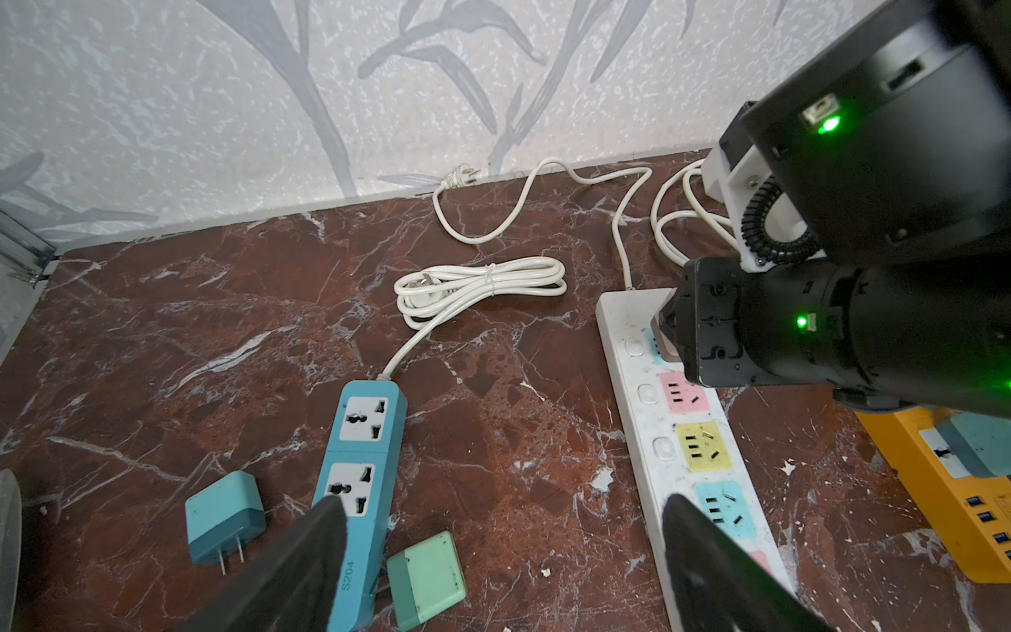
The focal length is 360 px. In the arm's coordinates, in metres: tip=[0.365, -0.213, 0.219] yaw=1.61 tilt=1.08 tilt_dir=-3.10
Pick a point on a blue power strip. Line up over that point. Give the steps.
Blue power strip: pixel (363, 446)
Spot straight below the gripper: (498, 559)
Gap right in the image ≈ -0.107 m
Gap up in the image ≈ 0.069 m
Image right, in the arm's axes = (cos(yaw), sin(yaw)) = (cos(1.61), sin(1.61)) = (-0.039, 0.999)
Image up, in the arm's axes = (-sin(yaw), cos(yaw)) = (-0.999, -0.039)
Move = gap right × image right + gap up × image up = -0.107 × (-0.039, 0.999) + 0.069 × (-0.999, -0.039) = (-0.065, -0.110) m
Goal = tip + move = (0.365, -0.213) + (-0.065, -0.110) = (0.300, -0.323) m
Length of the move = √((-0.065)² + (-0.110)²) = 0.128 m
Lined up before the move (within 0.02 m)? 0.128 ≥ 0.02, so no
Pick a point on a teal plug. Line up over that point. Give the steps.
Teal plug: pixel (226, 521)
Spot straight below the gripper: (498, 559)
Gap right in the image ≈ -0.198 m
Gap up in the image ≈ 0.022 m
Image right, in the arm's axes = (cos(yaw), sin(yaw)) = (cos(1.61), sin(1.61)) = (-0.039, 0.999)
Image up, in the arm's axes = (-sin(yaw), cos(yaw)) = (-0.999, -0.039)
Move = gap right × image right + gap up × image up = -0.198 × (-0.039, 0.999) + 0.022 × (-0.999, -0.039) = (-0.014, -0.199) m
Goal = tip + move = (0.365, -0.213) + (-0.014, -0.199) = (0.351, -0.412) m
Length of the move = √((-0.014)² + (-0.199)²) = 0.199 m
Lined up before the move (within 0.02 m)? 0.199 ≥ 0.02, so no
